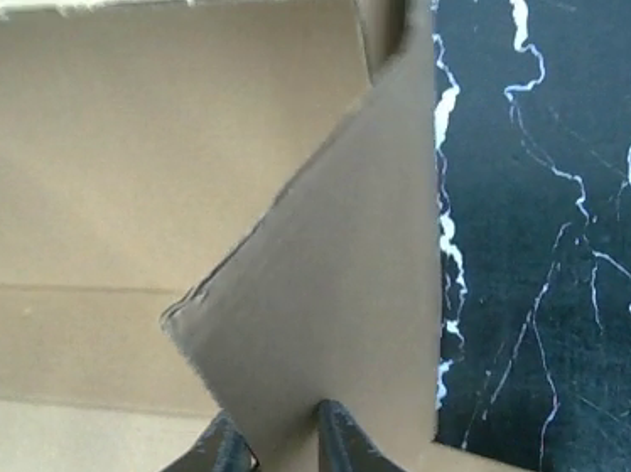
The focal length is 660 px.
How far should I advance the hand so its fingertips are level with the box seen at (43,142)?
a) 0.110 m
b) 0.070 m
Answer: a
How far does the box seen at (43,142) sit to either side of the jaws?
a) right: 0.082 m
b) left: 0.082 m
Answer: b
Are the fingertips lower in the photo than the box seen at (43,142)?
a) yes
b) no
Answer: a
